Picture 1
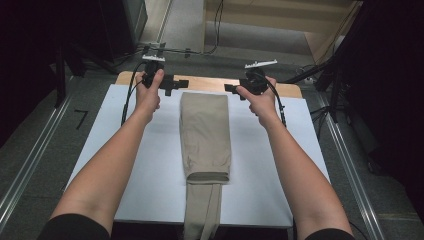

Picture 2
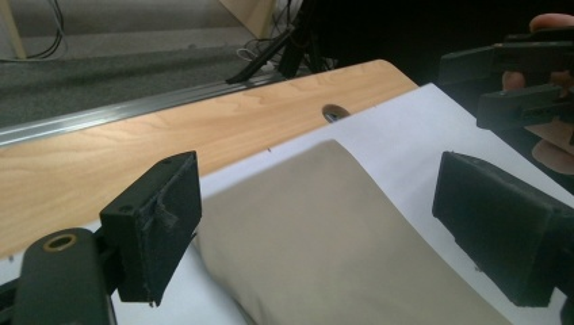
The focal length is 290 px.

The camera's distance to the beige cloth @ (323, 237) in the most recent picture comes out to 0.248 m.
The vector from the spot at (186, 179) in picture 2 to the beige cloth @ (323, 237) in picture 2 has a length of 0.182 m.
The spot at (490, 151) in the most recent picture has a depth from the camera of 0.446 m.
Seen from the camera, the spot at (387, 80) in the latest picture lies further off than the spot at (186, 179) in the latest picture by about 0.438 m.
